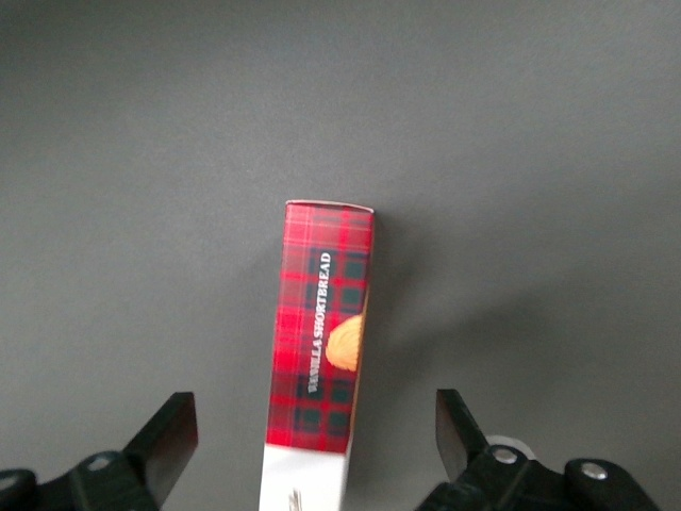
Depth check: which is nearer the camera, the red cookie box at column 320, row 346 or the spot at column 388, row 319? Return JSON.
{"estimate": "red cookie box at column 320, row 346"}

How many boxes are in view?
One box

From the camera, how far is the spot at column 99, row 407, in centimeters? Return JSON.
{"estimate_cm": 31.4}

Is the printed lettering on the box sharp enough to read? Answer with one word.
Yes

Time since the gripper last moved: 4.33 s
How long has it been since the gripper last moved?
4.33 s

distance camera the spot at column 83, row 447
[centimeters] Return JSON.
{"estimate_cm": 31.9}

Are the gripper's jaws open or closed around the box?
Open, not gripping it

